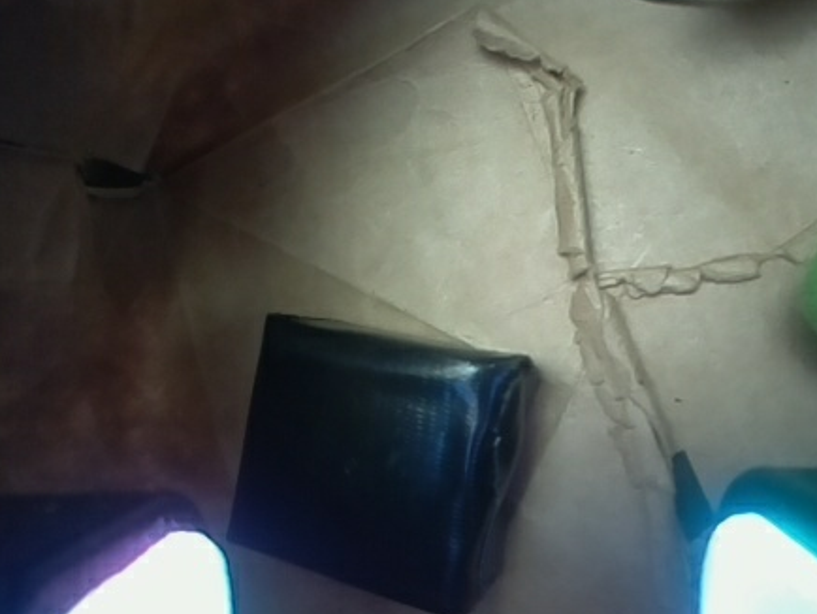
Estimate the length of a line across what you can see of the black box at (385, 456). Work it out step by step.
Actual span: about 4.1 cm
Edges: (363, 589), (406, 340)
Span in the image = sqrt((406 - 363)^2 + (589 - 340)^2) = 253 px
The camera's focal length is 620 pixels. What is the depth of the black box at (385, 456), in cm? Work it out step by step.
Distance from the camera = focal length * actual span / span in the image = 620 * 4.1 / 253 = 10.0 cm
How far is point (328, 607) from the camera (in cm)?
12.3
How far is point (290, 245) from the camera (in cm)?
13.1
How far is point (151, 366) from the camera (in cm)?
13.5
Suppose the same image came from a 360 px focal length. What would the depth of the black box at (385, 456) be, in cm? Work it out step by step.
Distance from the camera = focal length * actual span / span in the image = 360 * 4.1 / 253 = 5.8 cm
